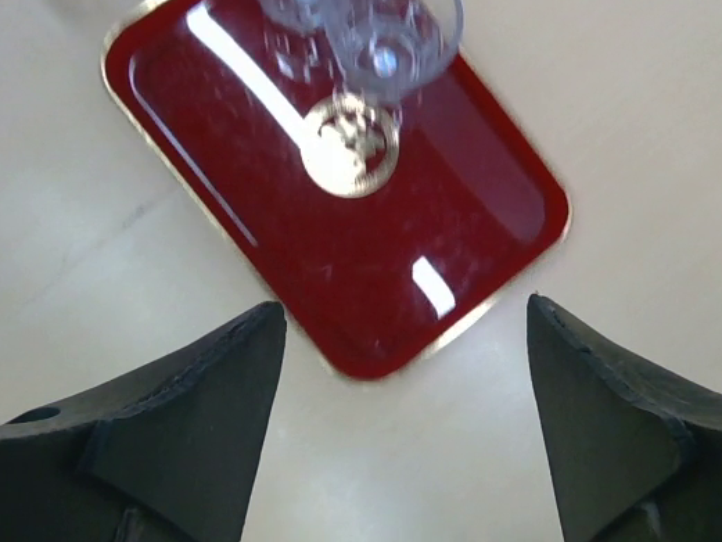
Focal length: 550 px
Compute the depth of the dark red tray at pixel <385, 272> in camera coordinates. About 313 mm.
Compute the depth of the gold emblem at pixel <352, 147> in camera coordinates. About 311 mm.
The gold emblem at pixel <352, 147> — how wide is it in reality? 54 mm or so.
